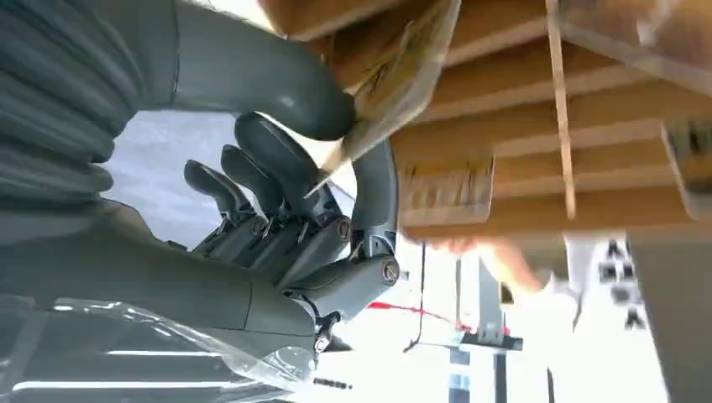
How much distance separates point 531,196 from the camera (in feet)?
0.637

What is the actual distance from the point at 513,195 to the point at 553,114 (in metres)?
0.058

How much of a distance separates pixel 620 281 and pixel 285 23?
2.936 feet

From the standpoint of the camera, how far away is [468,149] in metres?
0.165

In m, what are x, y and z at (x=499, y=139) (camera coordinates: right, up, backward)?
(0.062, 0.028, -0.159)

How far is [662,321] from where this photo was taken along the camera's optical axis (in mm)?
225

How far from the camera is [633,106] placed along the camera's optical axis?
13.9 cm

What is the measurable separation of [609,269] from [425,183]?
2.702 feet

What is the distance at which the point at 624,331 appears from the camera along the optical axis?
74.3 cm

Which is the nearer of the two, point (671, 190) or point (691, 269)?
point (671, 190)

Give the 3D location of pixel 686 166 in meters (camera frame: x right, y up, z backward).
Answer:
(0.112, 0.013, -0.122)

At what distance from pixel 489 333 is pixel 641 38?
3431 mm

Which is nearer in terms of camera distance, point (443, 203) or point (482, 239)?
point (443, 203)

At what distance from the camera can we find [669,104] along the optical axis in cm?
13.3

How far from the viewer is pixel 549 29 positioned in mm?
121

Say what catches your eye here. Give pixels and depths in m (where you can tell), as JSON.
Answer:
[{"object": "box", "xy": [536, 109], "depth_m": 0.155}, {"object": "yellowish card", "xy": [407, 71]}]

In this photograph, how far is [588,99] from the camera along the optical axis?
0.147 m
